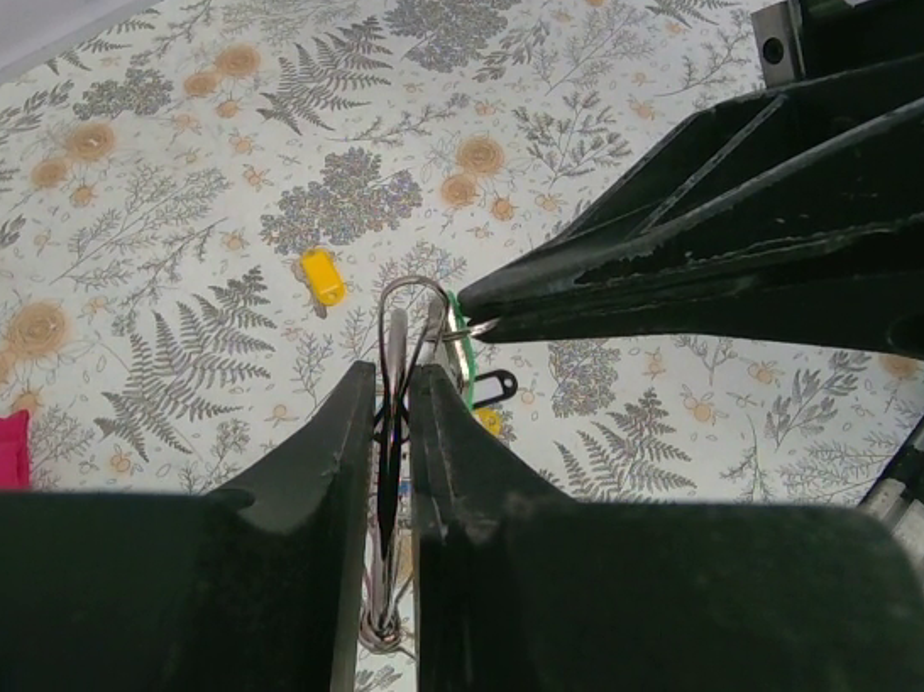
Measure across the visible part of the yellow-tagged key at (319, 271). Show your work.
Actual size ≈ 4.6 cm
Endpoints: (309, 250), (336, 303)
Size in pixels = √((336 - 309)² + (303 - 250)²) = 59 px
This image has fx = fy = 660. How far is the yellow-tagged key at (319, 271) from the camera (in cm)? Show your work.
Depth = focal length · actual size / size in pixels = 660 · 4.6 / 59 = 51.5 cm
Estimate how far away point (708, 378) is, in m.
0.467
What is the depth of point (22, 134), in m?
0.547
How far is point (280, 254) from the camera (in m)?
0.502
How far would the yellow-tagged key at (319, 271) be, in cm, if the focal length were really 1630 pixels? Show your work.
Depth = focal length · actual size / size in pixels = 1630 · 4.6 / 59 = 127.1 cm
